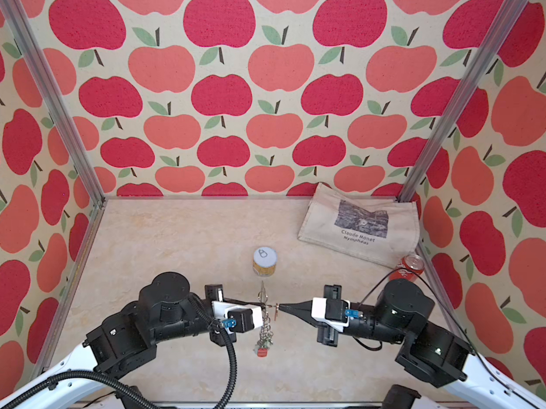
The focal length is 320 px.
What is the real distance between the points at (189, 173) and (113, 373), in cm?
85.5
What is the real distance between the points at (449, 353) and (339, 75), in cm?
78.3
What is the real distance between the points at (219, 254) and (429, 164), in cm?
79.6
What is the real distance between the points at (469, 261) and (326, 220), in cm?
41.6
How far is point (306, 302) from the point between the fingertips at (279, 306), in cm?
4.9
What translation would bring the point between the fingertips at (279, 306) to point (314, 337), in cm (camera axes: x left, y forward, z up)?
-6.1, -0.4, -5.5
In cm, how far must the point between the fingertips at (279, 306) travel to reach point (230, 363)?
17.2
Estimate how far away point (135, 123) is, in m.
1.049
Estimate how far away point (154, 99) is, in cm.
98.9
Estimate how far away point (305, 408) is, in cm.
78.3
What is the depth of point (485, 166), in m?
0.863
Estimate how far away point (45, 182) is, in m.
0.941
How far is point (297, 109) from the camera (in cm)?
102.0
